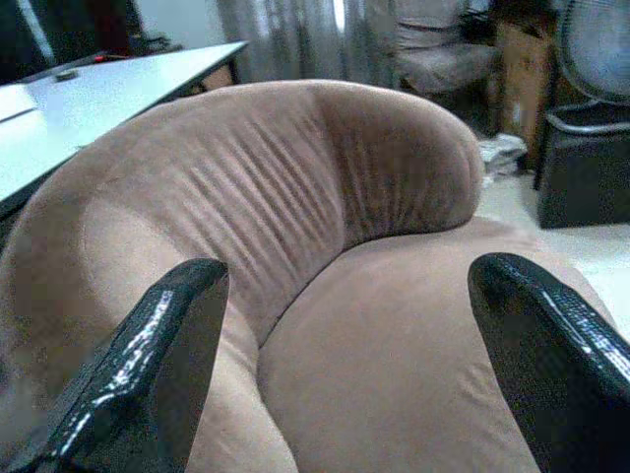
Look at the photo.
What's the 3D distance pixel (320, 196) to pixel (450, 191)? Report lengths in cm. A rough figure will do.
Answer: Pixel (320, 196) and pixel (450, 191) sit about 27 centimetres from each other.
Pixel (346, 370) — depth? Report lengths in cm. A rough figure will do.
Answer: The estimated depth of pixel (346, 370) from the camera is 59 centimetres.
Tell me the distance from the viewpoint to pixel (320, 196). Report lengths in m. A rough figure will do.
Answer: Relative to the camera, pixel (320, 196) sits at a depth of 0.77 metres.
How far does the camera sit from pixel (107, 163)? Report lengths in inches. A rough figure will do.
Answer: Looking through the camera, pixel (107, 163) is about 22 inches away.
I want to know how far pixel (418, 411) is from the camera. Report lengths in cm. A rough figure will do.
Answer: Measured from the camera, pixel (418, 411) is 51 centimetres away.
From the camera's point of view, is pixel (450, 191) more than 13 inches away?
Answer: Yes.
